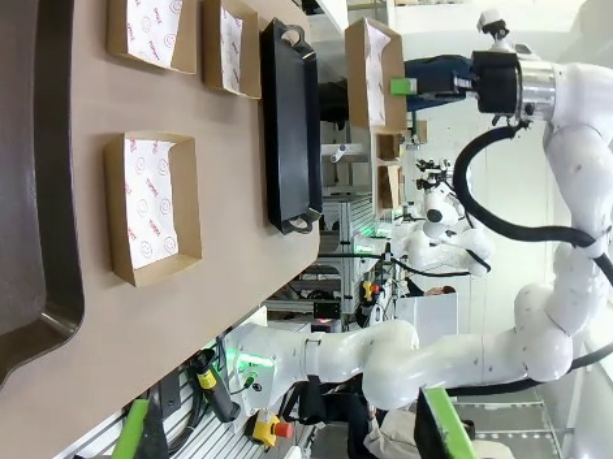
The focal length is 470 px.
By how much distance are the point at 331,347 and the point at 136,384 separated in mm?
596

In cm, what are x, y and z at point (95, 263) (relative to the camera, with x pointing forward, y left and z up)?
(40.9, 19.6, -3.0)

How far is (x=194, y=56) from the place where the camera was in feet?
1.72

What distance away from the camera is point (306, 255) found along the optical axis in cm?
106.9

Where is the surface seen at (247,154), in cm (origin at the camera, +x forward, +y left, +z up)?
(76.0, 9.5, 12.4)

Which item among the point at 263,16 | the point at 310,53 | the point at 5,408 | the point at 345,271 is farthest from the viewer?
the point at 345,271

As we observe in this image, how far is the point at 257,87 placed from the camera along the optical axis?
74.4 centimetres

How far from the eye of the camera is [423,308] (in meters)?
2.56

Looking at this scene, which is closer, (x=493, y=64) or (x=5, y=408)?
(x=5, y=408)

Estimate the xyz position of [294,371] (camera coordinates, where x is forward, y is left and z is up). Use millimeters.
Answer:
(1005, 25, -311)

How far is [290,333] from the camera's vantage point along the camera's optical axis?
41.02 inches

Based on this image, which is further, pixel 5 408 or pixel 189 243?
pixel 189 243

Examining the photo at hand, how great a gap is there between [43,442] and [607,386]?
3.76 metres

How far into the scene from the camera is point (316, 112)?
3.409 ft

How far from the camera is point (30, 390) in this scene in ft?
1.03

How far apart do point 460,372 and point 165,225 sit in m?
0.61

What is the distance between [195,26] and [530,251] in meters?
4.64

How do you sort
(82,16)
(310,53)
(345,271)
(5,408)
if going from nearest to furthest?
(5,408)
(82,16)
(310,53)
(345,271)

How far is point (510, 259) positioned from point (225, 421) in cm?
431.0

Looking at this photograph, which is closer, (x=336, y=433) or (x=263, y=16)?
(x=263, y=16)

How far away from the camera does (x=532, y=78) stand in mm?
555

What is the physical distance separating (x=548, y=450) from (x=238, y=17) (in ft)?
14.96

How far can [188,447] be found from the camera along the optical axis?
2.636 ft
